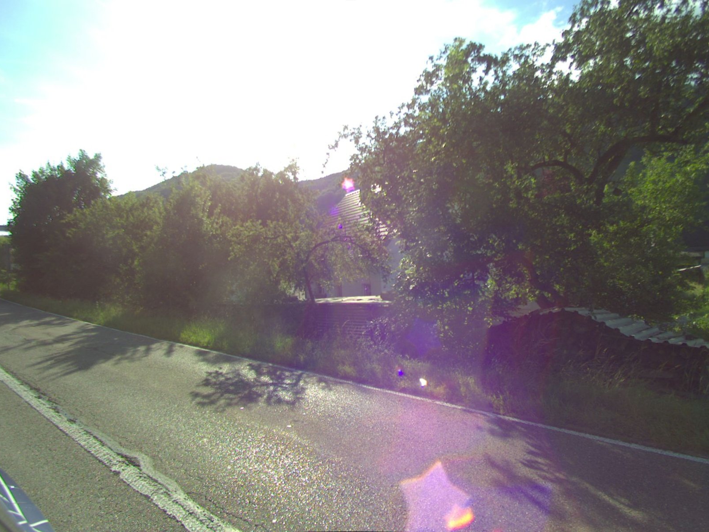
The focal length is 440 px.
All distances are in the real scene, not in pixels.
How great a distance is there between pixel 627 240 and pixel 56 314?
60.7 ft

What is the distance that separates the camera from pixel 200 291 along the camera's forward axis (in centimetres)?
1408

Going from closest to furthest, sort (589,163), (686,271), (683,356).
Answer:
(683,356) → (686,271) → (589,163)

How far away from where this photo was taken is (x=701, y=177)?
31.7ft

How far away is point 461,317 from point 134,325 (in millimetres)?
8474

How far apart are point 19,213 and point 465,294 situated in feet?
90.4

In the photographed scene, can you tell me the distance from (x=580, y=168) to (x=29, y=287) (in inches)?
1241

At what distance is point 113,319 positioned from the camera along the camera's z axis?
12976mm

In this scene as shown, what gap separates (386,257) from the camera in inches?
412

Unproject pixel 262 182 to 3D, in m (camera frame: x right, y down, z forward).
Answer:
(-4.17, -3.70, 20.14)

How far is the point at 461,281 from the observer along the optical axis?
24.9 ft

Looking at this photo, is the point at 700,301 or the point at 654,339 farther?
the point at 700,301

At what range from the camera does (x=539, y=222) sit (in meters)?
6.77

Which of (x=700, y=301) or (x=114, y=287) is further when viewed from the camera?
(x=114, y=287)

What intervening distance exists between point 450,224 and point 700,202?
658 centimetres

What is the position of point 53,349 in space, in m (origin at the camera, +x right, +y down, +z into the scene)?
(-5.81, 1.57, 8.53)

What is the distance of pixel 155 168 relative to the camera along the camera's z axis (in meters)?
21.4

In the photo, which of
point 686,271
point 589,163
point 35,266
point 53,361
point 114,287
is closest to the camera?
point 53,361

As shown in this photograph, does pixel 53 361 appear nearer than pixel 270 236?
Yes

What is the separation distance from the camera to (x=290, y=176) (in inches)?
859

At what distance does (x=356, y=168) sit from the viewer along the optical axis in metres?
9.82

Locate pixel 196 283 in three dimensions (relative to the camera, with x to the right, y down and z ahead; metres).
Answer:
(-5.44, 0.57, 15.21)

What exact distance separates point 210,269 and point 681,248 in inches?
512
